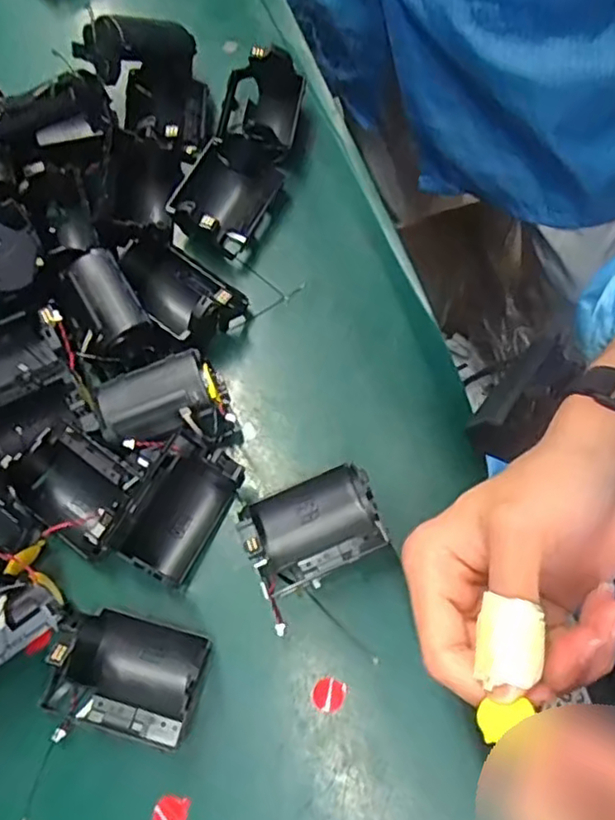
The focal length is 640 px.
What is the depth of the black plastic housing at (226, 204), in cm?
42.4
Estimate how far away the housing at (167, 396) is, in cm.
36.7
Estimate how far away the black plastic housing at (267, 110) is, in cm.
44.3
